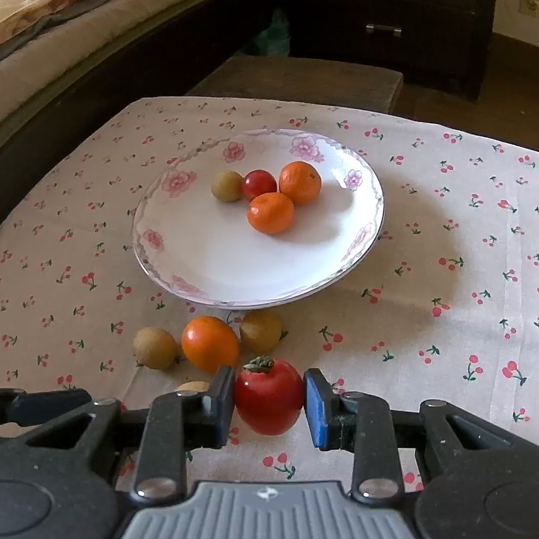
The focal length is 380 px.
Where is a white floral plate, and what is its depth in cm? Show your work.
Pixel: (197, 246)
Opposite edges: (134, 252), (380, 186)
Apparent span = √((380 - 134)² + (252 - 186)²) = 255 px
Physical span ≈ 18.2 cm
Distance = focal length × physical span / apparent span = 380 × 18.2 / 255 = 27.1 cm
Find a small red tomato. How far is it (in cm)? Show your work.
Pixel: (270, 392)
Opposite edges: (260, 433), (276, 360)
Apparent span = √((276 - 260)² + (433 - 360)²) = 75 px
Physical span ≈ 2.8 cm
Distance = focal length × physical span / apparent span = 380 × 2.8 / 75 = 14.2 cm
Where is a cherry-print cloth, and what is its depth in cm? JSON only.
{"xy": [481, 299], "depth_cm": 23.2}
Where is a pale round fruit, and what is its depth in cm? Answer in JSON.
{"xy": [155, 347], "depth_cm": 22.5}
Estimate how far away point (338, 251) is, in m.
0.259
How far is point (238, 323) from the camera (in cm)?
25.0
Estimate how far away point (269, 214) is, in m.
0.267
